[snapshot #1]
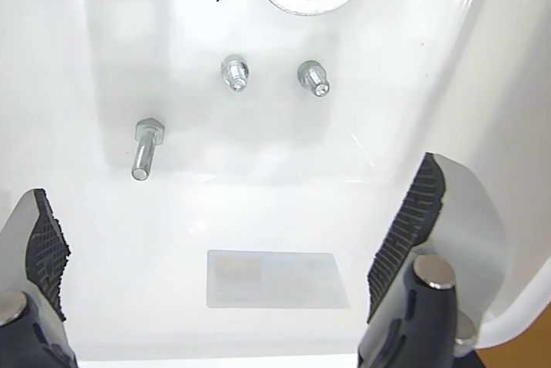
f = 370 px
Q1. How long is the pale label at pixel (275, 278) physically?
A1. 2.4 inches

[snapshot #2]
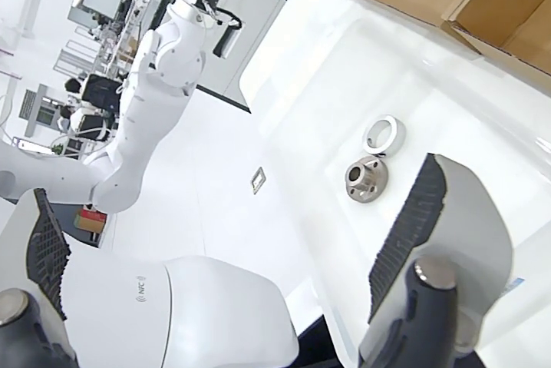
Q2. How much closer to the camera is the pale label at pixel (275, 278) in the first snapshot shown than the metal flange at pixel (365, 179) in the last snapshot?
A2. 9.8 inches

